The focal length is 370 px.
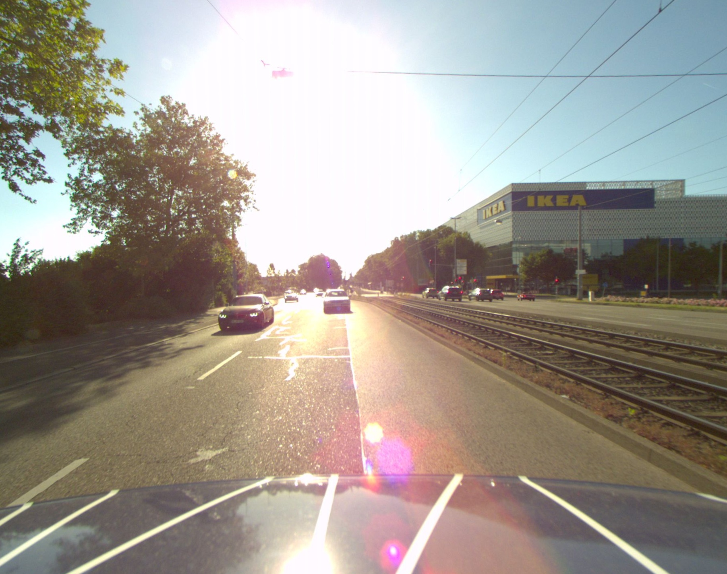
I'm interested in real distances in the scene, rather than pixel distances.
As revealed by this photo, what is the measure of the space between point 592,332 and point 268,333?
455 inches

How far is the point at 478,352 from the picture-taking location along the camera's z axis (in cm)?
971

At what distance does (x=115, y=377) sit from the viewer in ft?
23.7

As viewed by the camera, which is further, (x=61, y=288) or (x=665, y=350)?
(x=61, y=288)

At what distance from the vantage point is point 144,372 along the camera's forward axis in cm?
763

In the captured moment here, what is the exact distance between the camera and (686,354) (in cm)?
978

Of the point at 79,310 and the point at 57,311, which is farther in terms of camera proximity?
the point at 79,310

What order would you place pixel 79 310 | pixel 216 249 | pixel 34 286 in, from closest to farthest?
1. pixel 34 286
2. pixel 79 310
3. pixel 216 249

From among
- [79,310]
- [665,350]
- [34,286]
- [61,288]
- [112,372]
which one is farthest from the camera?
[79,310]

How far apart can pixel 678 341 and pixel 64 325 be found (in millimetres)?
20091

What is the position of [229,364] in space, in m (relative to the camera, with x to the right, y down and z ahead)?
(-3.16, 1.80, 8.29)

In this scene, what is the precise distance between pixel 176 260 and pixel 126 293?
5.80m

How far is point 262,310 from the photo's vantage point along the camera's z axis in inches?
611

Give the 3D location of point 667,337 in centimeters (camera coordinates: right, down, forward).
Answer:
(913, 154, 1192)

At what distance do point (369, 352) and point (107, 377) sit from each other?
587cm

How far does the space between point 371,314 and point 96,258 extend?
22.7 meters

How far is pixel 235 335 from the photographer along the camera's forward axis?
13.7 metres

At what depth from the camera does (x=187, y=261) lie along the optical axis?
25086mm

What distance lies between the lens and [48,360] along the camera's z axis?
29.1ft

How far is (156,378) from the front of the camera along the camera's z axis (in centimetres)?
708

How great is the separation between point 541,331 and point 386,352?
23.6 feet

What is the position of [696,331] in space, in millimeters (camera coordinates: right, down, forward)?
(11869, 1594, 14217)
